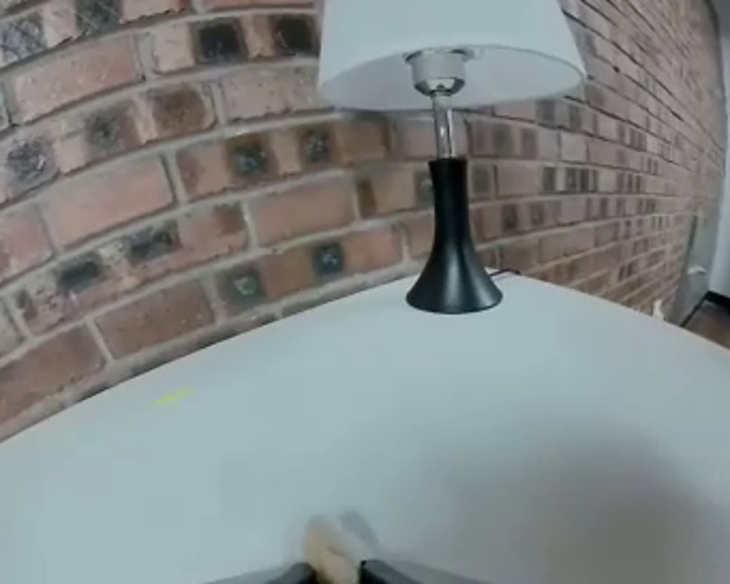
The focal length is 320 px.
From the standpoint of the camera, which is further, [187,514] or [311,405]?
[311,405]

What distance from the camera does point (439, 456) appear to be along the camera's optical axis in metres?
0.14

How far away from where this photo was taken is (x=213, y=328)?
318 millimetres

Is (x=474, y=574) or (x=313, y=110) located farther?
(x=313, y=110)

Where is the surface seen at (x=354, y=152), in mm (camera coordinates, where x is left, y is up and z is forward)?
(10, 156, 372)

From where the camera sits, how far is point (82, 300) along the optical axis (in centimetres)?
24.4

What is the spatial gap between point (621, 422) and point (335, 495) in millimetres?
162

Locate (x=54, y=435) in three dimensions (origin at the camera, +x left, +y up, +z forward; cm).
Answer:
(28.0, -10.6, 19.4)

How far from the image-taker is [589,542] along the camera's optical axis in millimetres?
88

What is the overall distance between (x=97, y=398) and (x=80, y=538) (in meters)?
0.18

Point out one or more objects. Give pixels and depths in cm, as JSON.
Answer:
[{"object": "white bench", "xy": [596, 424], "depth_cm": 14.9}]

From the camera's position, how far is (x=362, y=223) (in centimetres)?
39.3

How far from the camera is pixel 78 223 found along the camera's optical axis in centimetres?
23.6

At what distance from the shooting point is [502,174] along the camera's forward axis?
0.50m

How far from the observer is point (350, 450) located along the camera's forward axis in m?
0.15

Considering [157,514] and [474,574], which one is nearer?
[474,574]

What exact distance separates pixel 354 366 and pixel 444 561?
15.7cm

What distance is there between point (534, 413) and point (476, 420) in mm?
34
